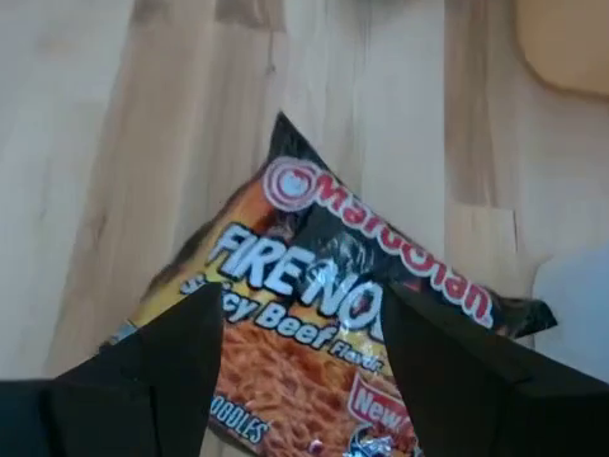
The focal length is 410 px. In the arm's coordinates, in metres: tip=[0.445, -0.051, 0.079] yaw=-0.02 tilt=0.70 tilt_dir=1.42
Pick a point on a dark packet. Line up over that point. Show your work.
Dark packet: pixel (331, 316)
Spot straight below the gripper: (286, 317)
Offset right in the picture ~ 0.016 m
Offset up in the picture ~ 0.000 m
Picture right, in the arm's axes = (cos(yaw), sin(yaw)) = (cos(-0.02), sin(-0.02)) = (1.000, -0.020)
Picture up, in the arm's axes = (-sin(yaw), cos(yaw)) = (0.020, 1.000)
Move = offset right * picture right + offset up * picture up = 0.016 * (1.000, -0.020) + 0.000 * (0.020, 1.000) = (0.016, 0.000) m
New position = tip + move = (0.445, -0.051) + (0.016, 0.000) = (0.461, -0.051) m
Length of the move = sqrt(0.016**2 + 0.000**2) = 0.016 m
Lined up before moving (within 0.02 m)? 0.016 < 0.02, so yes
